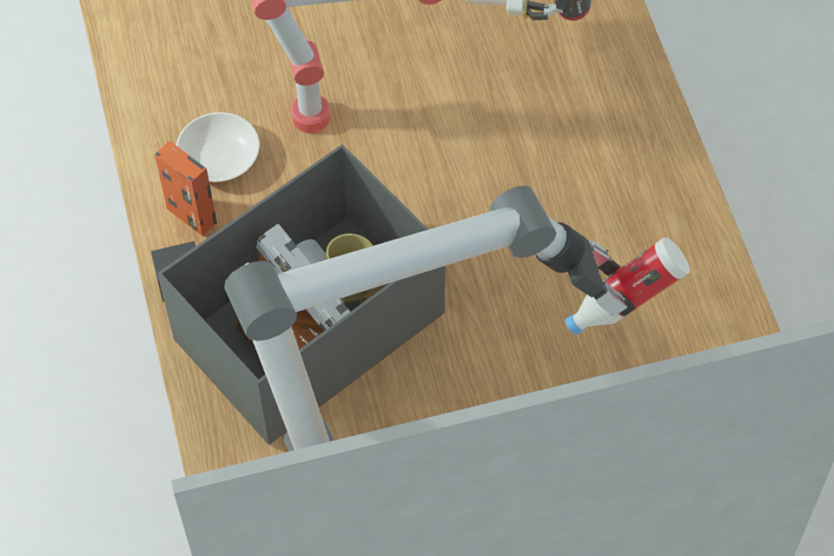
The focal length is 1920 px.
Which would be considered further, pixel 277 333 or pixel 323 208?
pixel 323 208

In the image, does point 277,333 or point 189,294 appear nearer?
point 277,333

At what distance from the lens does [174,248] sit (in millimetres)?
3243

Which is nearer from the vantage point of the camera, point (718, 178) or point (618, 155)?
point (618, 155)

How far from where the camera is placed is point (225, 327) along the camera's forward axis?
3243 millimetres

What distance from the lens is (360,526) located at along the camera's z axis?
2.864 meters

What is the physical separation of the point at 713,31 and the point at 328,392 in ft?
5.416

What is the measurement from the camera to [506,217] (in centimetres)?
272.1

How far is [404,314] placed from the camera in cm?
314.4

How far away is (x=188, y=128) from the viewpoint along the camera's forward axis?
3416 mm

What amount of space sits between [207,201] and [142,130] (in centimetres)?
26.3

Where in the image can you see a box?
(186,188)

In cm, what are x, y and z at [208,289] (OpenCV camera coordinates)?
(-34.7, 1.9, 318.6)

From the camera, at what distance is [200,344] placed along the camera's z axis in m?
3.099

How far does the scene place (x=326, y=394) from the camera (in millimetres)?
3151

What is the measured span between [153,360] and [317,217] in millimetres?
825

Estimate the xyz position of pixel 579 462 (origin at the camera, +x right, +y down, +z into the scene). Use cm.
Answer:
(24.3, 27.7, 287.4)

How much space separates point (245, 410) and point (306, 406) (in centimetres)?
40.0
